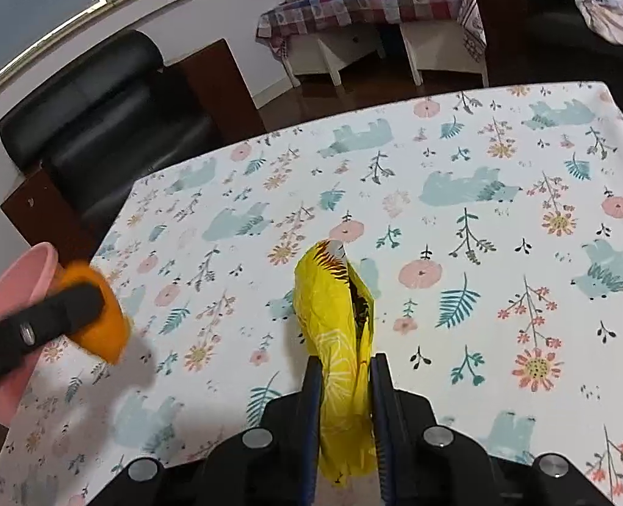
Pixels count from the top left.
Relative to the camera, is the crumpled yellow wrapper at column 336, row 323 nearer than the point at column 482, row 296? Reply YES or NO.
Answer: YES
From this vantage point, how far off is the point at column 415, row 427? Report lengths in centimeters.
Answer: It's about 8.0 centimeters away.
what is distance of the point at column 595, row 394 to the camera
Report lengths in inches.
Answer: Depth: 4.3 inches.
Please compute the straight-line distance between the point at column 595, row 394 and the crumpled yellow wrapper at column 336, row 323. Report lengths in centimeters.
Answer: That's roughly 10.8 centimeters.
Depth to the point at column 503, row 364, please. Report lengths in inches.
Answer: Around 5.4 inches.
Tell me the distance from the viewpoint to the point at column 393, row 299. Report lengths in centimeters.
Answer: Maybe 18.5 centimeters.
